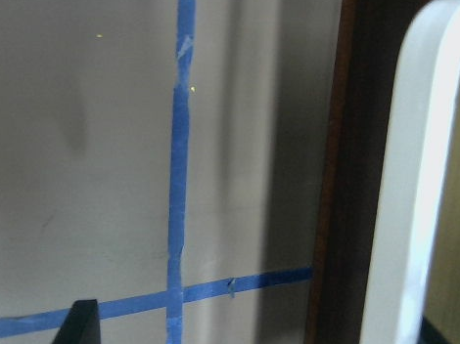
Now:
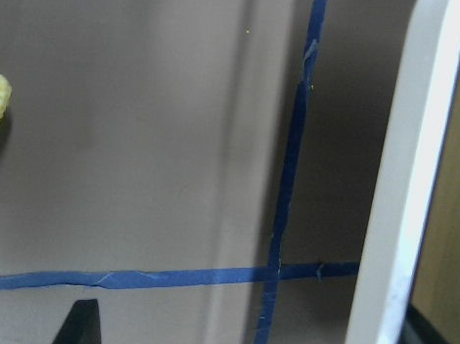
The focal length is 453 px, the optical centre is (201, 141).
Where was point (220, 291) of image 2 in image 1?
[114, 325]
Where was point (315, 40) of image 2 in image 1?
[188, 36]
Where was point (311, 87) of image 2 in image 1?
[192, 89]
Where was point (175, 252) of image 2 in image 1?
[50, 291]
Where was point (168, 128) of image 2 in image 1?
[16, 157]
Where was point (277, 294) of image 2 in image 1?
[184, 318]
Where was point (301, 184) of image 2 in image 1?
[195, 197]
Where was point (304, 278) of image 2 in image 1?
[214, 296]
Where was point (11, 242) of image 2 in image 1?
out of view
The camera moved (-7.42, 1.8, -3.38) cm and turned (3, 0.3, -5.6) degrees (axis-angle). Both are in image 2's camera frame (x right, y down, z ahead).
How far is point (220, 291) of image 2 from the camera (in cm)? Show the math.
In image 1: (114, 325)
Lens distortion: small
With the camera's turn undone = (114, 325) rotated by (-3, -0.3, 5.6) degrees = (90, 344)
Shift in x = 90 - 220 = -130 px
Pixels from centre = 90 - 201 = -111 px
Depth = (focal length * move right - pixels from centre * move ahead) / shift = (453 * (-7.42) - (-111) * (-3.38)) / (-130) = (-3361.26 - 375.18) / (-130) = -3736.44 / (-130) = 28.7 cm
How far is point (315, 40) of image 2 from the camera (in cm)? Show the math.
In image 1: (188, 36)
Lens distortion: small
With the camera's turn undone = (188, 36) rotated by (-3, -0.3, 5.6) degrees = (195, 60)
Shift in x = 195 - 315 = -120 px
Pixels from centre = 195 - 201 = -6 px
Depth = (focal length * move right - pixels from centre * move ahead) / shift = (453 * (-7.42) - (-6) * (-3.38)) / (-120) = (-3361.26 - 20.28) / (-120) = -3381.54 / (-120) = 28.2 cm
